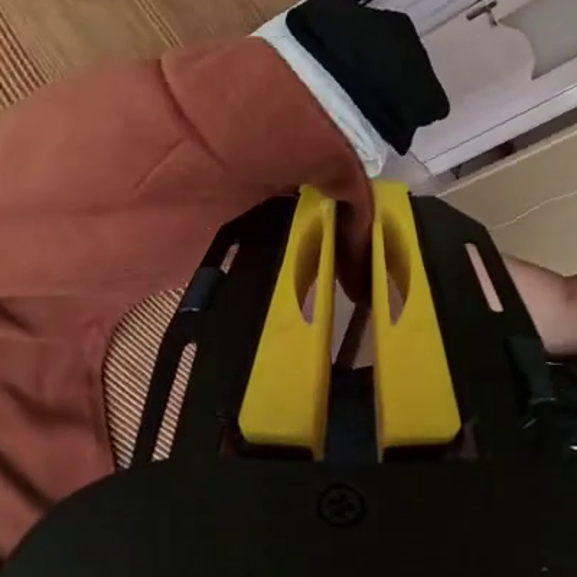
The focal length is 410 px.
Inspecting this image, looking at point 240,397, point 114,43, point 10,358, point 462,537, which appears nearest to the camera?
point 462,537

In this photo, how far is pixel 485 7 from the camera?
1843 mm

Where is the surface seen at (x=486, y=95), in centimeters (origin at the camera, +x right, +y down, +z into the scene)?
(133.0, -126.3, 229.8)

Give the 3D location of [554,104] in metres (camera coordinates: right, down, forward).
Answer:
(1.807, -1.187, 2.166)

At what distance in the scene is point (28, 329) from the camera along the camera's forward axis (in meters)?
0.419

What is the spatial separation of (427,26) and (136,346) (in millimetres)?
2559

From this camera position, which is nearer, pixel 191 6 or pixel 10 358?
pixel 10 358

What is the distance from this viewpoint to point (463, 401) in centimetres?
6.9

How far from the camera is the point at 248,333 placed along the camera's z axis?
8.3 centimetres

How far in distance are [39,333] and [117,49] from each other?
47.3cm

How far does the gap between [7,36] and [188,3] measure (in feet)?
1.347

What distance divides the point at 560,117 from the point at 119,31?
282.5 centimetres

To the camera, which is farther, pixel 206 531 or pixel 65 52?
pixel 65 52

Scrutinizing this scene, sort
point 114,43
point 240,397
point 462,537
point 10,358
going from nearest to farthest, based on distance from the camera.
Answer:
point 462,537
point 240,397
point 10,358
point 114,43

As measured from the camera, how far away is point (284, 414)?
0.072 metres

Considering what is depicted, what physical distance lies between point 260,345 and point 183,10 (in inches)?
34.27

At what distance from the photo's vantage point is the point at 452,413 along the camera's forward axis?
6.8 centimetres

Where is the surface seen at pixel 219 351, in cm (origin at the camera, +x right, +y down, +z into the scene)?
(-1.3, 1.2, 8.1)

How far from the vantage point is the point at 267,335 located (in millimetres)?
83

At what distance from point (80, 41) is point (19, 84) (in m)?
0.141

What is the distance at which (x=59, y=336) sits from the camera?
0.450m

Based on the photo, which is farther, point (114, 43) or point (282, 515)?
point (114, 43)

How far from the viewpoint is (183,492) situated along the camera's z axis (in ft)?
0.190
